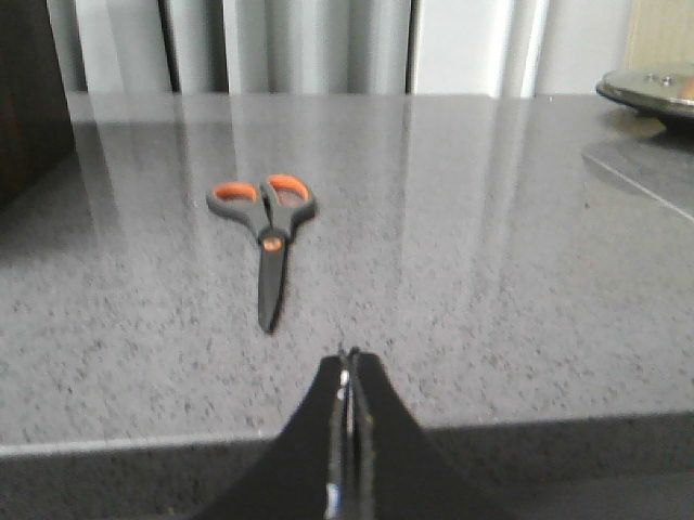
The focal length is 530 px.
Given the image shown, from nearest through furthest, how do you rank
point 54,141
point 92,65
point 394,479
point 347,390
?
point 394,479 → point 347,390 → point 54,141 → point 92,65

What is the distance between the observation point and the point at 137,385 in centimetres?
22.9

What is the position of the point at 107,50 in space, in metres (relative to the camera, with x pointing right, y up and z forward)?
(-0.324, 0.265, 0.714)

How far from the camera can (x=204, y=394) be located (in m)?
0.23

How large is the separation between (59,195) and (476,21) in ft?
1.97

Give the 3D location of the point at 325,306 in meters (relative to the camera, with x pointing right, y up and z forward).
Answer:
(-0.014, -0.031, 0.287)

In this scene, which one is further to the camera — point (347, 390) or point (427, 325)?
point (427, 325)

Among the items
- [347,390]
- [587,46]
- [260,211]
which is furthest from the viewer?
[587,46]

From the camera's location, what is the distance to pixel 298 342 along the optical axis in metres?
0.26

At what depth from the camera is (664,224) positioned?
39.6 centimetres

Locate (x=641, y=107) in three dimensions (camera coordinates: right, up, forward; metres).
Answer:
(0.310, 0.150, 0.572)

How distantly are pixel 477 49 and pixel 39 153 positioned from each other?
592mm

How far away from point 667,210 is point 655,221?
3.1 cm

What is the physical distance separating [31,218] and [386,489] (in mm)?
386

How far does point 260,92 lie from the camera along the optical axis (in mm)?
775

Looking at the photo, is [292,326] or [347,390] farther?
[292,326]

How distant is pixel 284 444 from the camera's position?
0.258 feet

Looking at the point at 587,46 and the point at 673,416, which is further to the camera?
the point at 587,46

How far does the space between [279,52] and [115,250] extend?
1.697 feet

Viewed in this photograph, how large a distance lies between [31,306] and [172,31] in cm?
56.0

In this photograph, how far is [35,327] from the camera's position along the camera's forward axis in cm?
26.3

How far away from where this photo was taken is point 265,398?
0.736 ft

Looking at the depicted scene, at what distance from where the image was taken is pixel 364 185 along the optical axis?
45.3 centimetres
